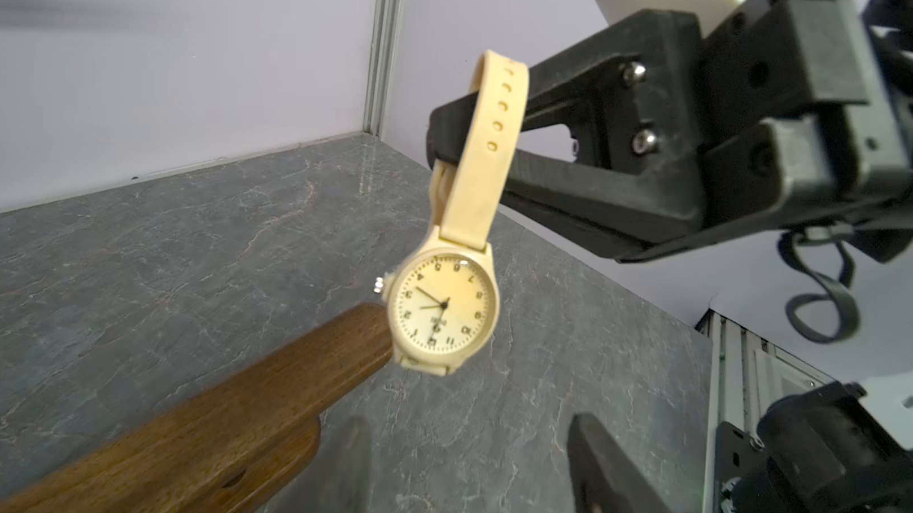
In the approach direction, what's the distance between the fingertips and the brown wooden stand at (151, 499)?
The brown wooden stand at (151, 499) is 1.8 in ahead.
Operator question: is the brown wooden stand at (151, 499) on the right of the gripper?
No.
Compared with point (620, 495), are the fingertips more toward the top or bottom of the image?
The fingertips are closer to the top edge than point (620, 495).
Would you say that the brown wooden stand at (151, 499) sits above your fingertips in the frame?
No.
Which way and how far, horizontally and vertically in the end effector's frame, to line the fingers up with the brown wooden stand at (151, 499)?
To center the brown wooden stand at (151, 499) on the tool axis, the gripper moves 6.0 in left and 4.3 in down.
